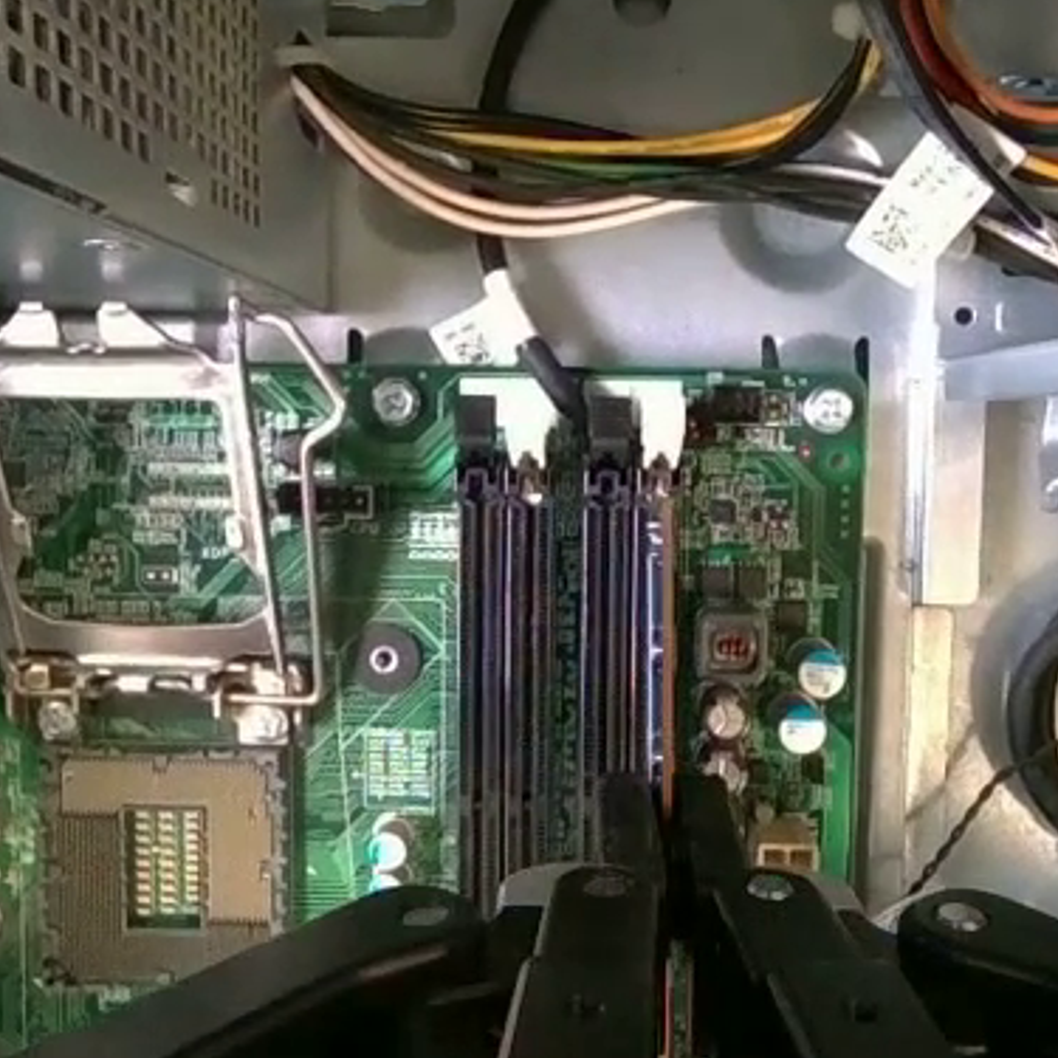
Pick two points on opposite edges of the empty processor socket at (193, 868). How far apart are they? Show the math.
Real size ≈ 3.9 cm
Opposite edges: (49, 868), (280, 868)
Size in the image = 280 − 49 = 231 px
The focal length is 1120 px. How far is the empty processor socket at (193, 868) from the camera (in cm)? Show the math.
Distance = focal length × real size ÷ size in the image = 1120 × 3.9 ÷ 231 = 18.9 cm
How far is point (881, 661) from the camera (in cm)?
19.8
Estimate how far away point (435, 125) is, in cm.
17.6
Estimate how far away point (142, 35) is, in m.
0.114
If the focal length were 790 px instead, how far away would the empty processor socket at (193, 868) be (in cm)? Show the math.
Distance = focal length × real size ÷ size in the image = 790 × 3.9 ÷ 231 = 13.3 cm
